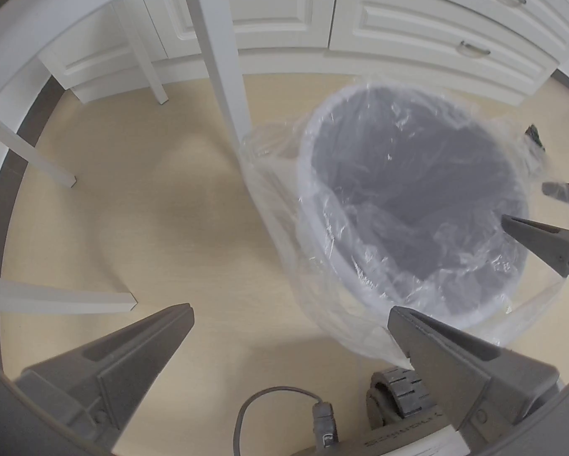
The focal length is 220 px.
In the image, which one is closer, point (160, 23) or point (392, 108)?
point (392, 108)

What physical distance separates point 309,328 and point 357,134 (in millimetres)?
297

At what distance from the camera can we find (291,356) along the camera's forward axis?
33.0cm

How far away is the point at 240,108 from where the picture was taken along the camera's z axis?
0.216 metres

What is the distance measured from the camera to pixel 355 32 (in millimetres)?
358

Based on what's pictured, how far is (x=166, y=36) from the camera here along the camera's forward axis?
1.122 ft

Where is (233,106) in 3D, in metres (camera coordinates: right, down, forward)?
(-0.055, -0.129, 0.206)

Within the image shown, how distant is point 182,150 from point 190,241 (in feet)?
0.680

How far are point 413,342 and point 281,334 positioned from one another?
0.302 metres

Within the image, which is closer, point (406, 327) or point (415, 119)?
point (406, 327)

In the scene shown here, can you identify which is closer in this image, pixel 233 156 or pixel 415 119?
pixel 415 119

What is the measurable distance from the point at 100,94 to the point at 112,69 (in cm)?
14.5

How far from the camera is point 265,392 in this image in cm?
31.1

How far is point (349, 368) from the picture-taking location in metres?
0.321

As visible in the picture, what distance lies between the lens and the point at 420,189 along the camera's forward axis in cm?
25.2

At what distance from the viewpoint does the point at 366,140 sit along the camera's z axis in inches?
8.37

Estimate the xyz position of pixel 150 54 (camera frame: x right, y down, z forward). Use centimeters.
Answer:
(-33.9, -41.8, 38.0)

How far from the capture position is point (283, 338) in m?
0.338

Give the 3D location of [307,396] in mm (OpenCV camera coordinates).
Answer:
(37, 278, 310)

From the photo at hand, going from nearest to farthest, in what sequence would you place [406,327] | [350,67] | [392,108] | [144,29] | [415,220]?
[406,327] < [392,108] < [415,220] < [144,29] < [350,67]

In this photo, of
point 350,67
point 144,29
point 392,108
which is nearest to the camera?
point 392,108

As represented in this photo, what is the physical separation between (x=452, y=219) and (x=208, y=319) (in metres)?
0.391

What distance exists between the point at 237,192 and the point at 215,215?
0.197 feet
